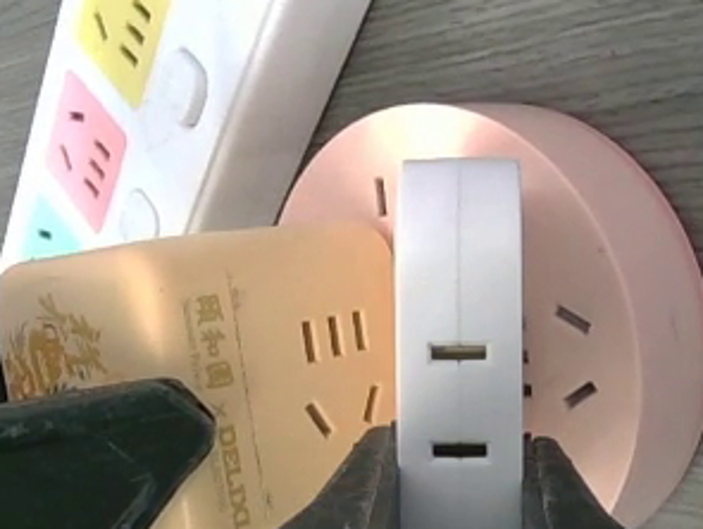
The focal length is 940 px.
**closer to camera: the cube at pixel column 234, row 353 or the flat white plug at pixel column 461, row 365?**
the flat white plug

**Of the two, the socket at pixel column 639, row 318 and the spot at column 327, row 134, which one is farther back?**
the spot at column 327, row 134

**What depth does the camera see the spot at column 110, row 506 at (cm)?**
14.2cm

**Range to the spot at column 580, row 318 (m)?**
0.160m

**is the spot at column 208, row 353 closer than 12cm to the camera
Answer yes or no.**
no

